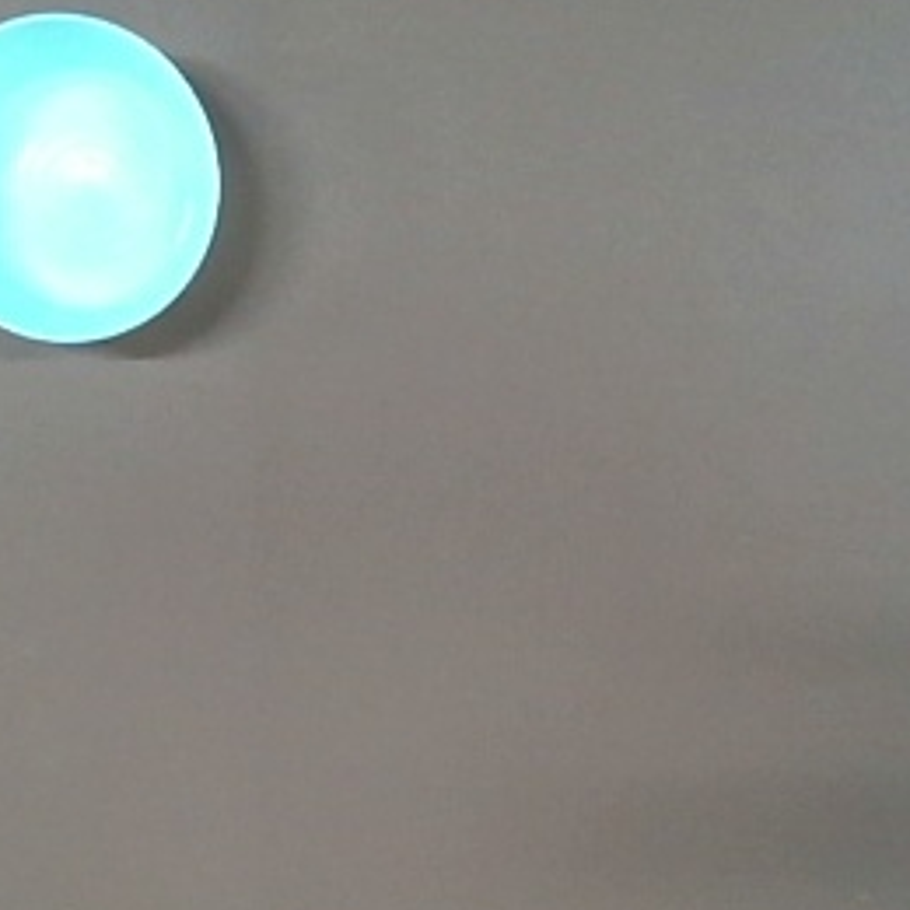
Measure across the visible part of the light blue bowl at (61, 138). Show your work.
Real size ≈ 12.1 cm
Opposite edges: (63, 15), (63, 341)
Apparent size = 341 - 15 = 326 px
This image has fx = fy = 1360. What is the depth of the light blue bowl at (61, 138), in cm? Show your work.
Depth = focal length · real size / apparent size = 1360 · 12.1 / 326 = 50.5 cm
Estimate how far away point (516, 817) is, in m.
0.611
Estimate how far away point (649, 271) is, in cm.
55.6
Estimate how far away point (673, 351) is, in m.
0.563
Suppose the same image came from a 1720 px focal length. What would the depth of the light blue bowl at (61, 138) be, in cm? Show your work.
Depth = focal length · real size / apparent size = 1720 · 12.1 / 326 = 63.8 cm
